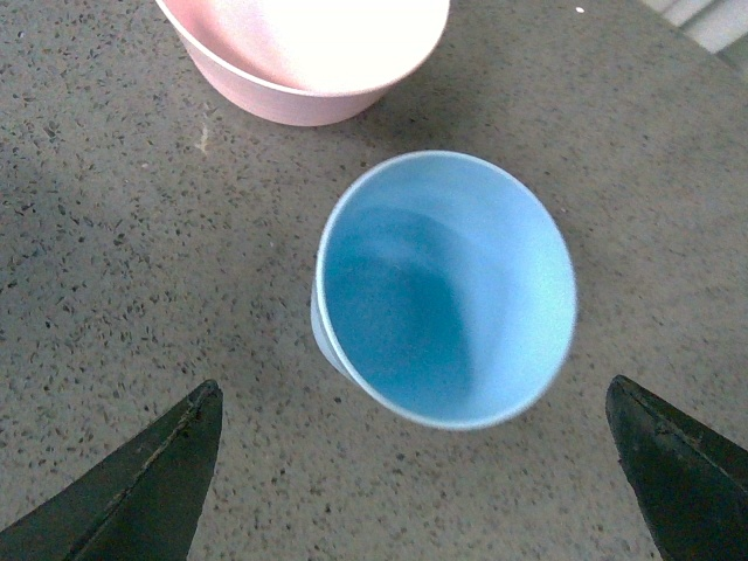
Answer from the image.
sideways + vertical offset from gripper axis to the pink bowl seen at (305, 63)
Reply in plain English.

It's 4.0 cm to the left and 5.2 cm up.

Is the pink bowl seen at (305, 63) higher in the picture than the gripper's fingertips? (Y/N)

Y.

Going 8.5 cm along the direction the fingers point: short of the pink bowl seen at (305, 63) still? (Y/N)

Y

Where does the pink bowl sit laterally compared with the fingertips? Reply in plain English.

Probably 4.0 cm to the left.

